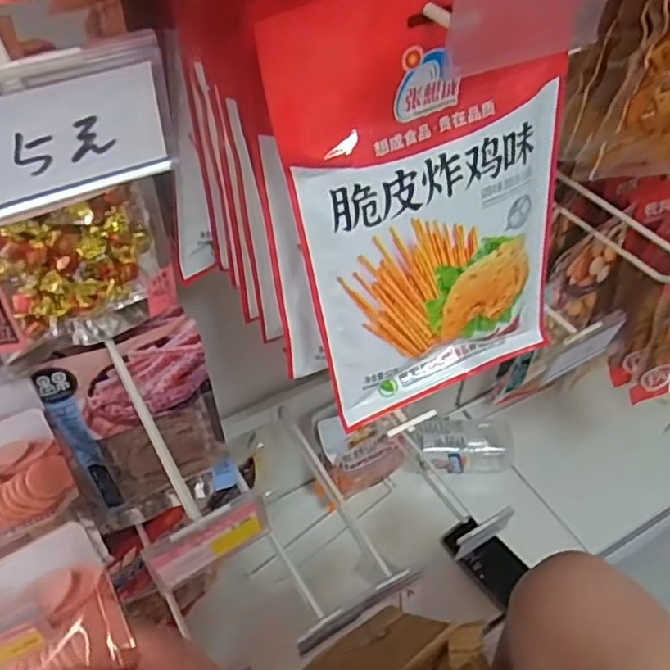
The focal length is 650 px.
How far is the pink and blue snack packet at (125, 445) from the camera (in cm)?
65.1
